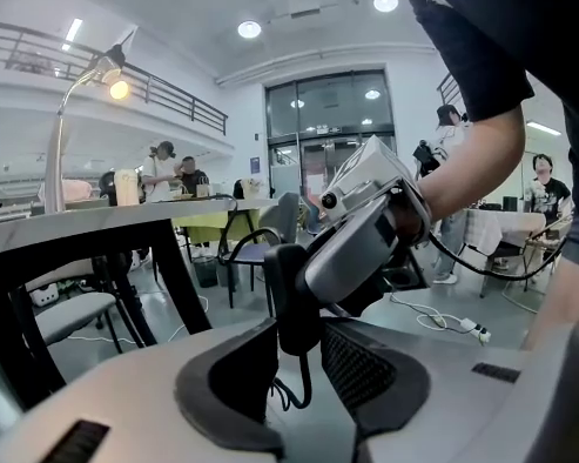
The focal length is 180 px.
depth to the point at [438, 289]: 1.13 m
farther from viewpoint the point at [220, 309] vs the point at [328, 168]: the point at [328, 168]
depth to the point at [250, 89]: 4.34 m
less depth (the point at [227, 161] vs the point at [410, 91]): the point at [410, 91]
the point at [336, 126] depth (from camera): 4.13 m
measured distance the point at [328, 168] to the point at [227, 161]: 2.88 m
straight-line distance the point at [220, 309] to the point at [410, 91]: 5.72 m
